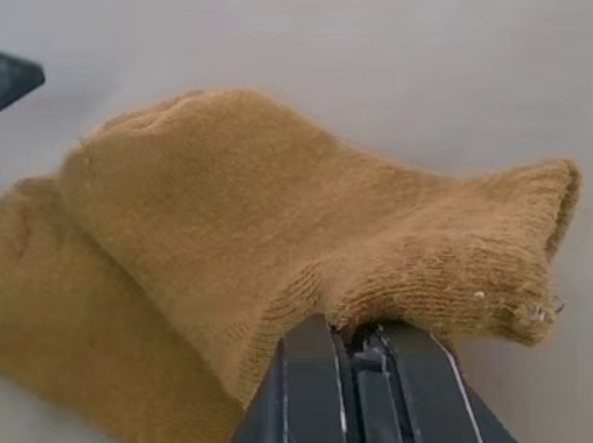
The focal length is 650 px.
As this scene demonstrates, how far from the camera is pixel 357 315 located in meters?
0.085

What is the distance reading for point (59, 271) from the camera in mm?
167

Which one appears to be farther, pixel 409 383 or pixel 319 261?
pixel 319 261

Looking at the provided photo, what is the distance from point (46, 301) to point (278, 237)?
0.208 feet

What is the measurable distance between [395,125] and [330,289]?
124 millimetres

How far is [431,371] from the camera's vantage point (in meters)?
0.071

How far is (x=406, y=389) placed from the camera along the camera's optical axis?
0.068m

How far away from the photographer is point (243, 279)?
14.6 centimetres

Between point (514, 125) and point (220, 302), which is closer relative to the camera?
point (220, 302)

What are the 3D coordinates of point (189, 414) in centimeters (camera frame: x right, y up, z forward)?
(-2.4, -4.4, 14.3)

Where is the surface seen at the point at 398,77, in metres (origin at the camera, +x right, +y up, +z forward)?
(0.033, 0.046, 0.214)

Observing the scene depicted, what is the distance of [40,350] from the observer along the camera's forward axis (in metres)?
0.161

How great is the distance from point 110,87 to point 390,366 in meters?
0.187

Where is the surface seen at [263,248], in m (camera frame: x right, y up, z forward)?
(-0.008, -0.007, 0.151)

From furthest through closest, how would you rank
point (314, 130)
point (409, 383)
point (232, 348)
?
point (314, 130) → point (232, 348) → point (409, 383)

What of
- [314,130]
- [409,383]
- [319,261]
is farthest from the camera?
[314,130]

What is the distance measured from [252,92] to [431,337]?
0.112 meters

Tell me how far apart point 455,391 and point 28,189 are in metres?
0.156

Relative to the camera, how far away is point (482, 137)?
19.7 centimetres

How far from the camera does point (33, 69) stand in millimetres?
190

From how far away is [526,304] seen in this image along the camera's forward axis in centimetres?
8.7
